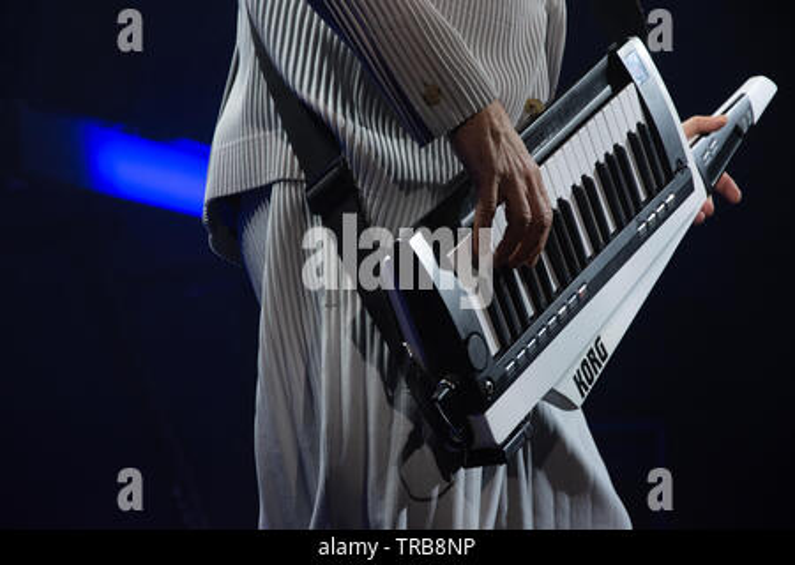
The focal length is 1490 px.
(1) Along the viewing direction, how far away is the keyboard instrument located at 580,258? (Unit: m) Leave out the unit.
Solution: 1.66
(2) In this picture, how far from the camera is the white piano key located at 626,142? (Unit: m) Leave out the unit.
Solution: 1.74
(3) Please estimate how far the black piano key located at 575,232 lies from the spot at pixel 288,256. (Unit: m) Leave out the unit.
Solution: 0.32
